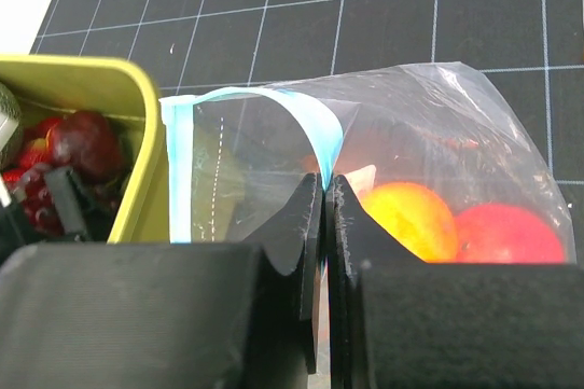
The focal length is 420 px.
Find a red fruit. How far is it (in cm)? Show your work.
Location: (83, 142)
Opposite edges: (68, 116), (101, 182)
Size in pixels = sqrt((101 - 68)^2 + (182 - 116)^2) = 74 px
Real size ≈ 7.6 cm
Depth = focal length * real size / size in pixels = 420 * 7.6 / 74 = 43.1 cm
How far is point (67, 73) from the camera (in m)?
0.37
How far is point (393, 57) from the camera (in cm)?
44.4
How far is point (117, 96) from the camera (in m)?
0.39
